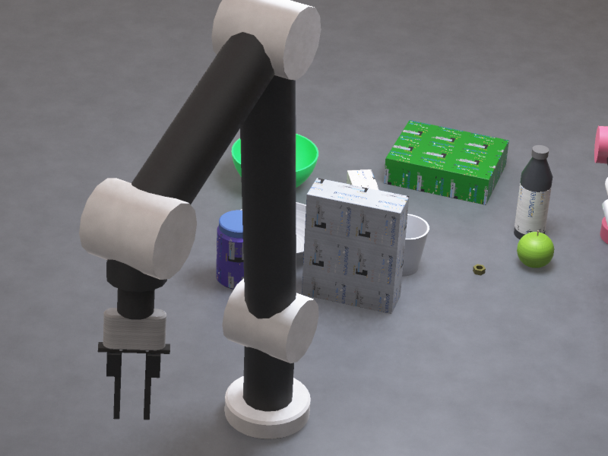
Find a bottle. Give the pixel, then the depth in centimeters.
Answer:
(533, 194), 308.0 centimeters

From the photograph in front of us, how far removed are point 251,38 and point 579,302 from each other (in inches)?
39.21

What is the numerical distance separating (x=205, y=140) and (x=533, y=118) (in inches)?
58.59

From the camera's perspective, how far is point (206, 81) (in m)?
2.22

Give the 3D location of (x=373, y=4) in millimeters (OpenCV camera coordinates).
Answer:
(161, -518, 3968)

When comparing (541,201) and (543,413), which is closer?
(543,413)

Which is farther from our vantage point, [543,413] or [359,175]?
[359,175]

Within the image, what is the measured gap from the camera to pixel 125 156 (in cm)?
333.6

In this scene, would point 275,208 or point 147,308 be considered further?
point 275,208

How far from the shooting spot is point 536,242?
303.0 cm

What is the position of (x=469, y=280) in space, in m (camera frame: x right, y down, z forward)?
(0.292, 0.092, 3.022)

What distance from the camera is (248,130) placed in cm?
234.6

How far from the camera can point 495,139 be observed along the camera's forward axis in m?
3.34

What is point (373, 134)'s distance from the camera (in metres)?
3.45

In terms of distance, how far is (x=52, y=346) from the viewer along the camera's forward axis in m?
2.81

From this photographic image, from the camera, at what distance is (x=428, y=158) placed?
326.4 cm

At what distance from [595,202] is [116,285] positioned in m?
1.37

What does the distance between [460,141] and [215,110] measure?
1207 mm
